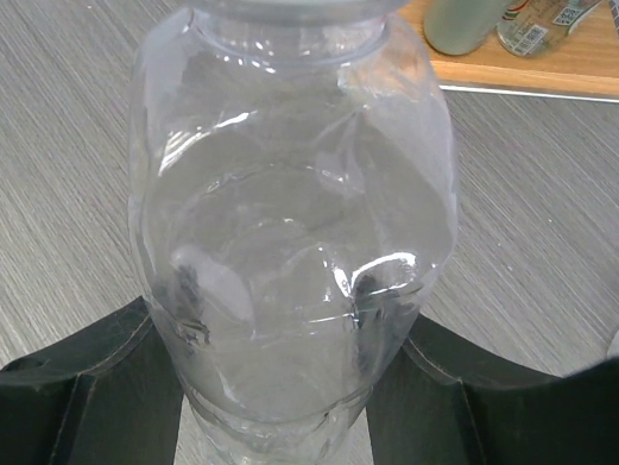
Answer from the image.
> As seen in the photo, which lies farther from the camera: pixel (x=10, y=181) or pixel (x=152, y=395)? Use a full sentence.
Between pixel (x=10, y=181) and pixel (x=152, y=395), the object deeper in the scene is pixel (x=10, y=181).
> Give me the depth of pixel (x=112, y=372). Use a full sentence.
The distance from the camera to pixel (x=112, y=372) comes out to 76mm.
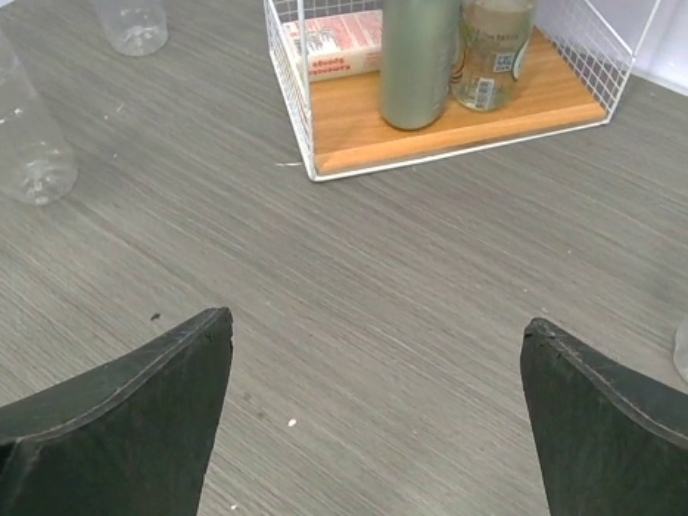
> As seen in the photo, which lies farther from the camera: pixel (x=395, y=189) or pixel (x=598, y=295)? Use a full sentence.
Between pixel (x=395, y=189) and pixel (x=598, y=295), the object deeper in the scene is pixel (x=395, y=189).
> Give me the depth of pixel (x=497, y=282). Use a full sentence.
The distance from the camera to pixel (x=497, y=282) comes out to 450mm.
